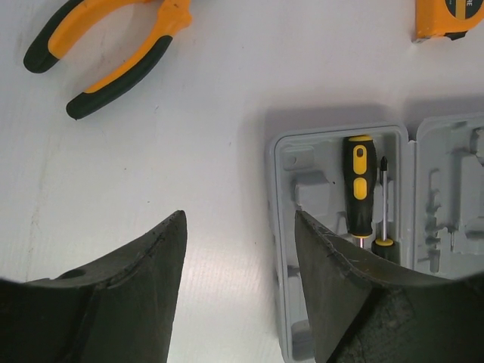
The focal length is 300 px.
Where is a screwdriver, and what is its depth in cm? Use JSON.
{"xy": [360, 162], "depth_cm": 22.9}
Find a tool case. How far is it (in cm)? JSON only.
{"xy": [435, 169], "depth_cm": 27.1}
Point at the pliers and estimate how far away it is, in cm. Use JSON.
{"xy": [78, 15], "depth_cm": 17.9}
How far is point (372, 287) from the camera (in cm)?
6.1
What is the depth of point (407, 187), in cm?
24.9
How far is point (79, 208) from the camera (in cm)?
21.1
